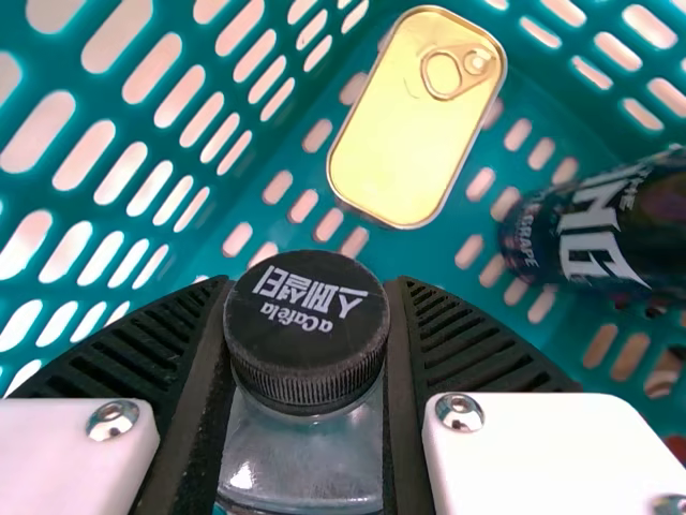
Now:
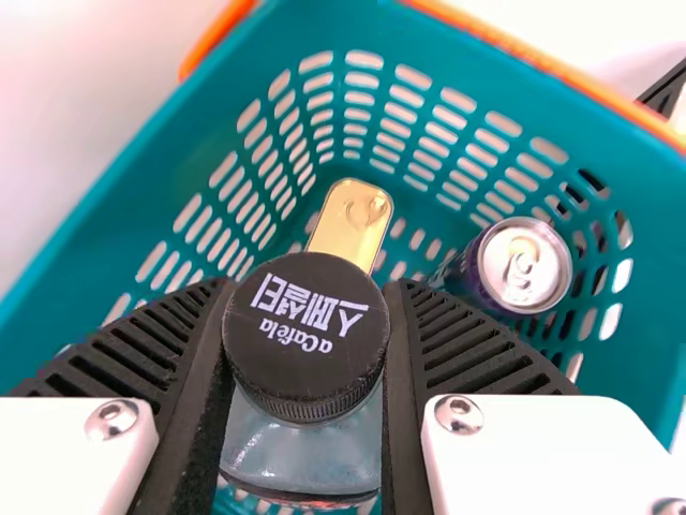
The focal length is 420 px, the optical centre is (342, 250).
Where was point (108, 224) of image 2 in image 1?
out of view
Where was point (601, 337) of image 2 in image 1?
out of view
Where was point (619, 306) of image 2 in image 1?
out of view
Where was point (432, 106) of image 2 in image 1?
out of view
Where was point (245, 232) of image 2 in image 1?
[238, 78]
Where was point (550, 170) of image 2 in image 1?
out of view
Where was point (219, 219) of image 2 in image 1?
[177, 31]
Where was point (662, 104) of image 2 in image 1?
out of view
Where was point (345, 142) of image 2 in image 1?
out of view
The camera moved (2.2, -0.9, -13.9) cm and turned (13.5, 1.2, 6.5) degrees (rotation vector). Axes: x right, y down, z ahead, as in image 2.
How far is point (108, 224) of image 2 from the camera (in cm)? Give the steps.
Match in image 1: out of view, so can't triangulate
Estimated depth: about 18.7 cm
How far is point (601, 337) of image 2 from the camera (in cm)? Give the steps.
Match in image 1: out of view, so can't triangulate
Estimated depth: about 22.4 cm
